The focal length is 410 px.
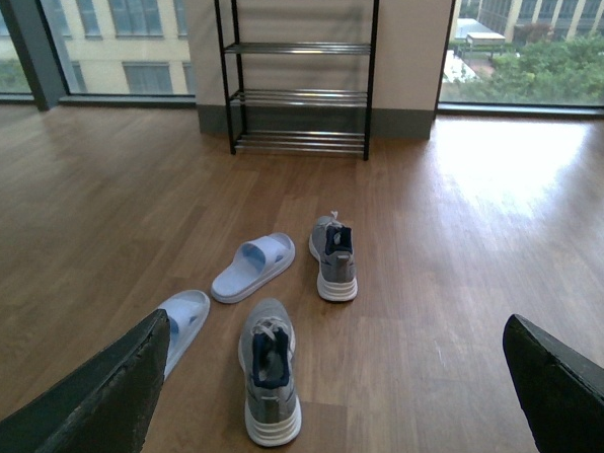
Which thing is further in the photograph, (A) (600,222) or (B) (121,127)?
(B) (121,127)

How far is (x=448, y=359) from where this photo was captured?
0.717 meters

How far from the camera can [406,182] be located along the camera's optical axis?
1.345 meters

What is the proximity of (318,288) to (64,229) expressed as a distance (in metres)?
0.746

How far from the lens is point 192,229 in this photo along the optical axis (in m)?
1.100

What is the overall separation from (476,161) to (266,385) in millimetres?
1281

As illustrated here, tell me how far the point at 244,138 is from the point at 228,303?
98.4 centimetres

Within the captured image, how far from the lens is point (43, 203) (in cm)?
124.5

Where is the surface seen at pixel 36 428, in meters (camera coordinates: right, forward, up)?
(-0.042, 0.063, -0.032)

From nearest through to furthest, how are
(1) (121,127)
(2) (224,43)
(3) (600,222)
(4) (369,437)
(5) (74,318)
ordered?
(4) (369,437), (5) (74,318), (3) (600,222), (2) (224,43), (1) (121,127)

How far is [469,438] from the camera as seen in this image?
0.593 m

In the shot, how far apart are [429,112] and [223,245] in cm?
99.8

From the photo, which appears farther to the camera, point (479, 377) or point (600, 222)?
point (600, 222)

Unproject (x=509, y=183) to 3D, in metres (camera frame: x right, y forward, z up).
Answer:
(0.697, 1.348, 0.143)

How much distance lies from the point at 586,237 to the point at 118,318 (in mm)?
1174

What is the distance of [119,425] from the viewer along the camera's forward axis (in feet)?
0.252

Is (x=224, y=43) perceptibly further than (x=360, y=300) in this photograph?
Yes

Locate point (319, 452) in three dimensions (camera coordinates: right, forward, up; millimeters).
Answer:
(26, 585, -333)

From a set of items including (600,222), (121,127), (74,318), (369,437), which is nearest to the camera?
(369,437)

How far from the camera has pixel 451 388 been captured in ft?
2.181

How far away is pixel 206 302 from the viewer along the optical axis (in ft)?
2.600

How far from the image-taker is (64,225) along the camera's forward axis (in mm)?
1130

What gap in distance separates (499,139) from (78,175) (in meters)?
1.676
